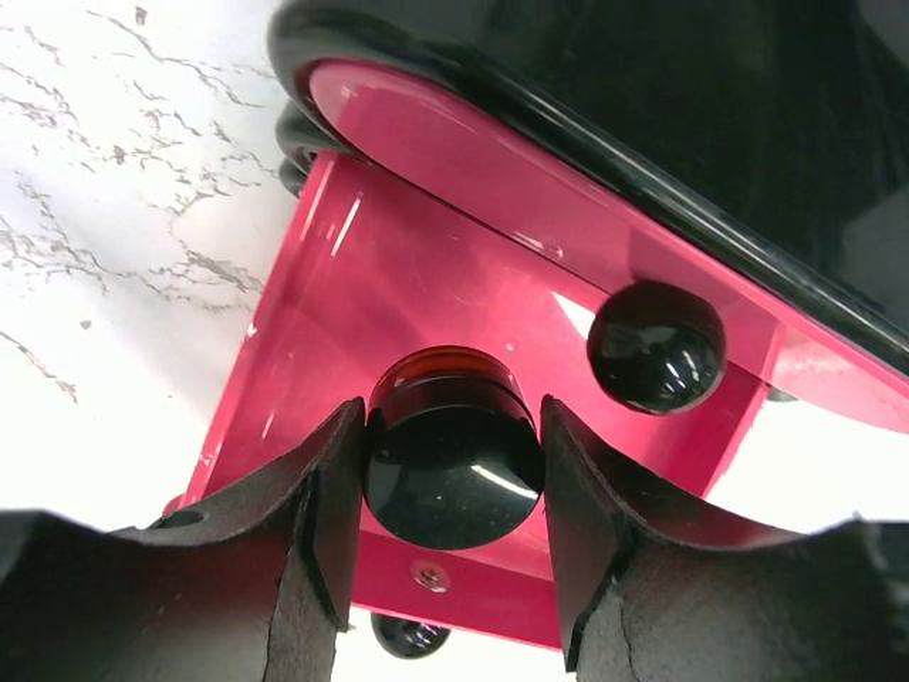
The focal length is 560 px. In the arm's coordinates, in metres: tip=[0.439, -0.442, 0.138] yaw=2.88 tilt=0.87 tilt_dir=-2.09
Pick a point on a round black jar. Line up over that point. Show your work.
Round black jar: at (455, 483)
Going straight down, the gripper lands at: (456, 413)
Offset right in the image ≈ -0.007 m
Offset up in the image ≈ -0.013 m
Image right, in the arm's axes = (cos(yaw), sin(yaw)) = (cos(2.88), sin(2.88)) = (-0.966, 0.259)
Image up, in the arm's axes = (-sin(yaw), cos(yaw)) = (-0.259, -0.966)
Move = offset right * image right + offset up * image up = -0.007 * (-0.966, 0.259) + (-0.013) * (-0.259, -0.966) = (0.010, 0.011) m
Goal = tip + move = (0.439, -0.442) + (0.010, 0.011) = (0.449, -0.431) m
Distance to move = sqrt(0.010^2 + 0.011^2) = 0.015 m
Lined up before moving (within 0.02 m)? 0.015 < 0.02, so yes
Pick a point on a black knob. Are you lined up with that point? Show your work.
Black knob: at (656, 347)
Going straight down, the gripper lands at: (456, 413)
Offset right in the image ≈ 0.032 m
Offset up in the image ≈ 0.019 m
Image right, in the arm's axes = (cos(yaw), sin(yaw)) = (cos(2.88), sin(2.88)) = (-0.966, 0.259)
Image up, in the arm's axes = (-sin(yaw), cos(yaw)) = (-0.259, -0.966)
Move = offset right * image right + offset up * image up = 0.032 * (-0.966, 0.259) + 0.019 * (-0.259, -0.966) = (-0.036, -0.010) m
Goal = tip + move = (0.439, -0.442) + (-0.036, -0.010) = (0.403, -0.452) m
Distance to move = sqrt((-0.036)^2 + (-0.010)^2) = 0.037 m
Lined up (within 0.02 m)? 0.037 >= 0.02, so no
